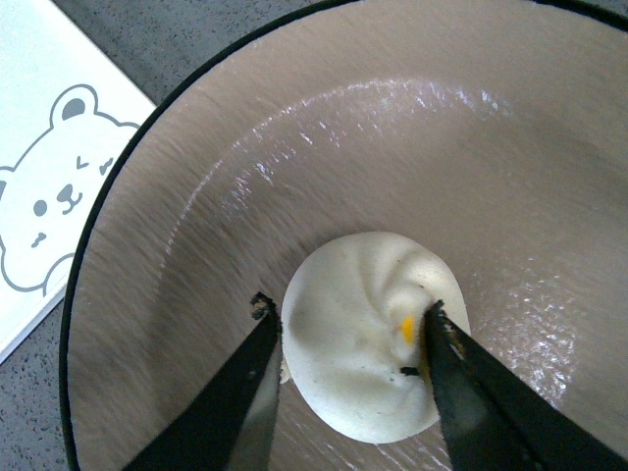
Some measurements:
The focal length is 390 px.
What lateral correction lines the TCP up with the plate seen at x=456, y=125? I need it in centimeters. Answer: right: 4.0
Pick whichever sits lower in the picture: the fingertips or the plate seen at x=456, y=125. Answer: the fingertips
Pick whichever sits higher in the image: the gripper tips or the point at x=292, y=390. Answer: the gripper tips
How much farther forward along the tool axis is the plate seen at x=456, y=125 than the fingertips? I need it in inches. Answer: 2.2
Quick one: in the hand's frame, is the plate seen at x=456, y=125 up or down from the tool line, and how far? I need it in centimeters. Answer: up: 3.7
